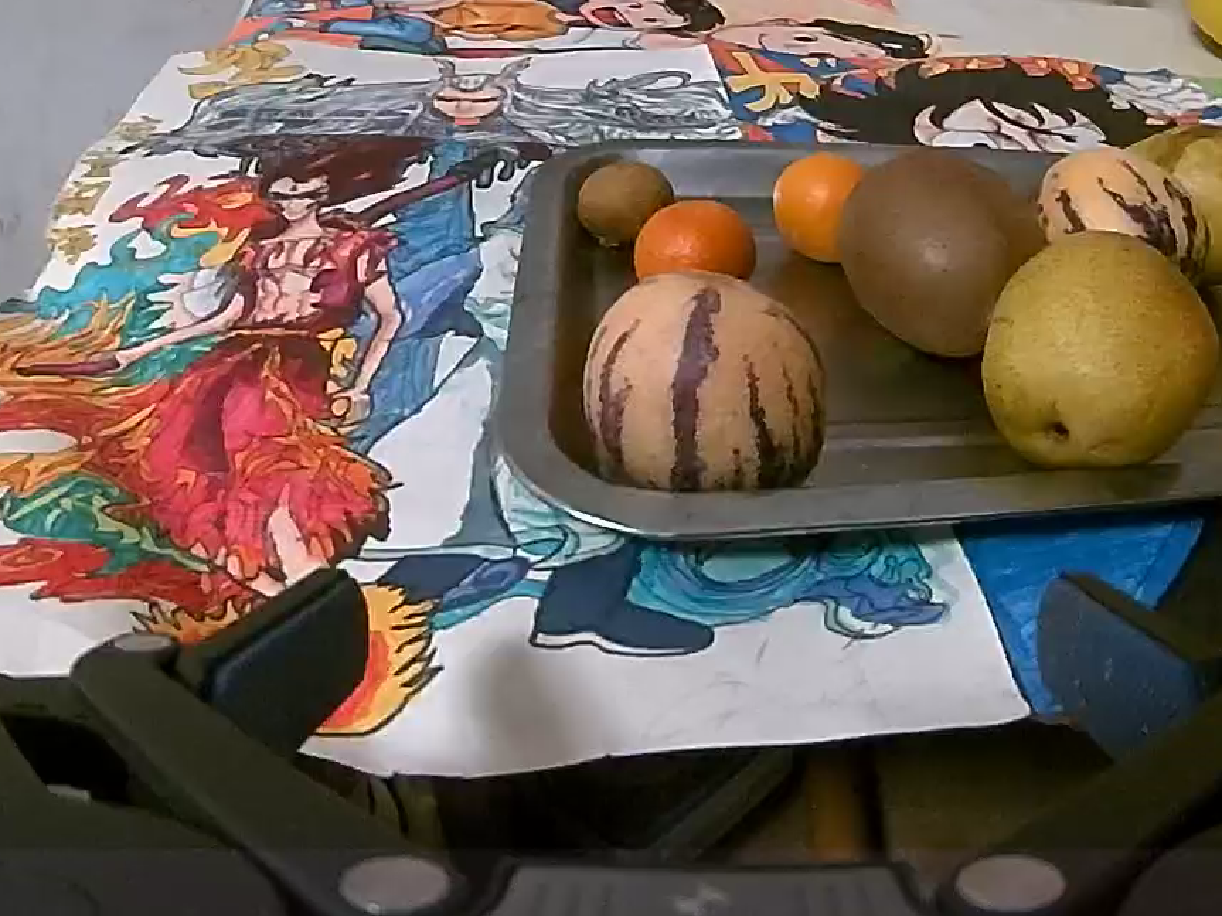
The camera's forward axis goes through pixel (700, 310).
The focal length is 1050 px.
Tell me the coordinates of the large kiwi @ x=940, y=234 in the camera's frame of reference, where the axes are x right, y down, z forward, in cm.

(6.0, -2.3, 26.1)

